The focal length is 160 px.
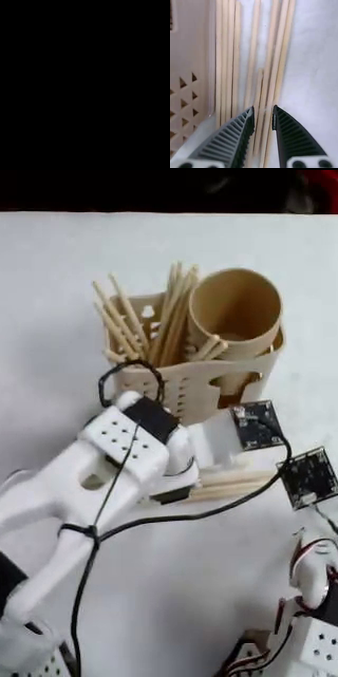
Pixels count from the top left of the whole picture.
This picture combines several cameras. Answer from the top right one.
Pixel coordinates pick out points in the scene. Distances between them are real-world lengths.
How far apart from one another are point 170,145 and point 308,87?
0.124 metres

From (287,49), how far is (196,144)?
0.491ft

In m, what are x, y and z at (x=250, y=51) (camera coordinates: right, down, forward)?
(-0.003, -0.030, 0.148)

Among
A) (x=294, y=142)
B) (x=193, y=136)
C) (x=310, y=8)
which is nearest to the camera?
(x=294, y=142)

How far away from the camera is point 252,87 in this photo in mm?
162

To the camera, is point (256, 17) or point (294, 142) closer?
point (294, 142)

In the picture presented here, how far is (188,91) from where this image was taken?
12.6cm

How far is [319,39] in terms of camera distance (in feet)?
0.452

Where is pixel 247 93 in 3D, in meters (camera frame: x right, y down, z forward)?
(-0.007, 0.010, 0.162)

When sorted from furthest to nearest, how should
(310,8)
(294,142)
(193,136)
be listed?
(193,136) → (310,8) → (294,142)

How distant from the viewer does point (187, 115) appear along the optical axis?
0.431 feet

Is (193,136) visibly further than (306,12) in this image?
Yes

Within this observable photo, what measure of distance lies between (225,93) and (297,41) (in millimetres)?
87

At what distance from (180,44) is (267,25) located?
0.075 metres

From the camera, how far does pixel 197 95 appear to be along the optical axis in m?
0.140

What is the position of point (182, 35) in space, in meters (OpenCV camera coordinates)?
(-0.048, -0.032, 0.109)

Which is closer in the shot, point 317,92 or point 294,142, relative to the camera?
point 294,142

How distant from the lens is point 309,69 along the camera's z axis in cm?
14.8

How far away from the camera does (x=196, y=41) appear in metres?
0.127

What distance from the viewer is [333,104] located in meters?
0.155

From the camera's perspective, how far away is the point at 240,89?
16.4 centimetres

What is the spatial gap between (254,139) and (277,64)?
87mm

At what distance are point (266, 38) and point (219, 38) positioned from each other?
0.043m
